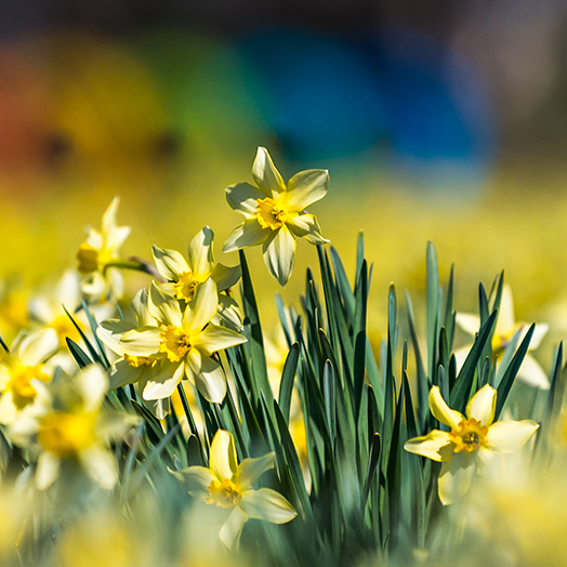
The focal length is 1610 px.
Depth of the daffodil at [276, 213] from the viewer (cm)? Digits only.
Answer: 85.9
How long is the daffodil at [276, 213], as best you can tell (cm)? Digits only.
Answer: 7.0
